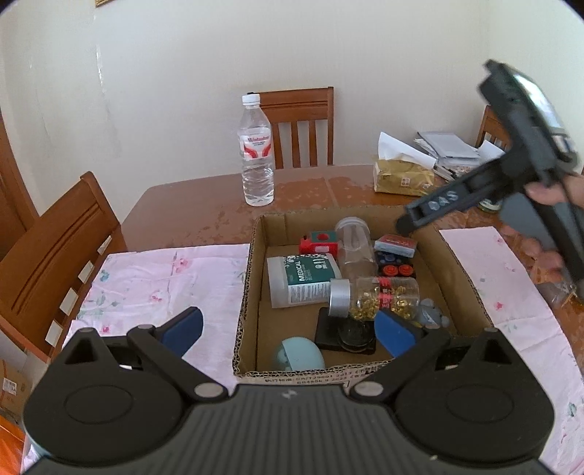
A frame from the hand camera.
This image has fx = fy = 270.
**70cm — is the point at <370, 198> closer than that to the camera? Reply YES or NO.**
YES

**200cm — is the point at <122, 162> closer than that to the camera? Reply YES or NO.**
YES

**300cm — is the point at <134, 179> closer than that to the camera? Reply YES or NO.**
YES

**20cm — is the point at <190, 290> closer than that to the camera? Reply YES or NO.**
NO

